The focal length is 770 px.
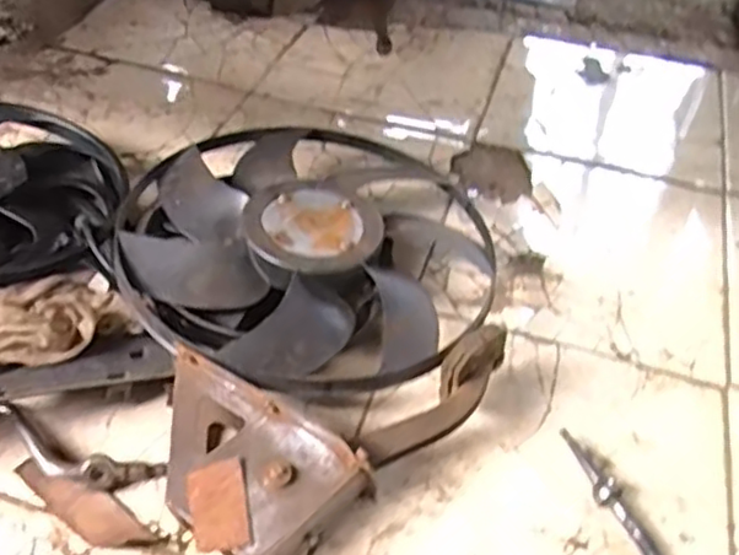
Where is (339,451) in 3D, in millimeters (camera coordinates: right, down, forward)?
(-29, 167, 737)

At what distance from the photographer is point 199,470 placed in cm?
72.7

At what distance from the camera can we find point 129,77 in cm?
127.0

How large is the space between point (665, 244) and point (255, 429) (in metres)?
0.635

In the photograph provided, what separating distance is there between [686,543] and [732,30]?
1034mm

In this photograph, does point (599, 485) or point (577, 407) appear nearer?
point (599, 485)

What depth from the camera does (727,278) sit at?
3.295 feet

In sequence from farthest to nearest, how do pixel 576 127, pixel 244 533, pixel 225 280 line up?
pixel 576 127 → pixel 225 280 → pixel 244 533

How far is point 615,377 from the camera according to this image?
90.4cm

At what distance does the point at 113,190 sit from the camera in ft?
3.390

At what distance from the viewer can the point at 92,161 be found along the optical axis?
3.416 ft

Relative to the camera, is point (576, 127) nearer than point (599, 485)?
No

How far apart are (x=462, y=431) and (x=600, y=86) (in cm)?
74.4

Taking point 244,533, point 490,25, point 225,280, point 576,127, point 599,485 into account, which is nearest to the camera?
point 244,533

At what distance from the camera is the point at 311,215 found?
0.934 meters

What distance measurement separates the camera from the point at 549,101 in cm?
127.2

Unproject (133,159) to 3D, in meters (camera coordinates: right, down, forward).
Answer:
(-0.348, -0.175, 1.130)

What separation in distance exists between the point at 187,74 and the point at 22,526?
0.813m

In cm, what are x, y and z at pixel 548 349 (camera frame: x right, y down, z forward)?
(21.7, 8.7, 93.2)

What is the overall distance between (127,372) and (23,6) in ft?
2.974

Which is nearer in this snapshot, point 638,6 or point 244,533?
point 244,533

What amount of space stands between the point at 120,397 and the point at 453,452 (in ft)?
1.185

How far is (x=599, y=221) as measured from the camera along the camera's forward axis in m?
1.093
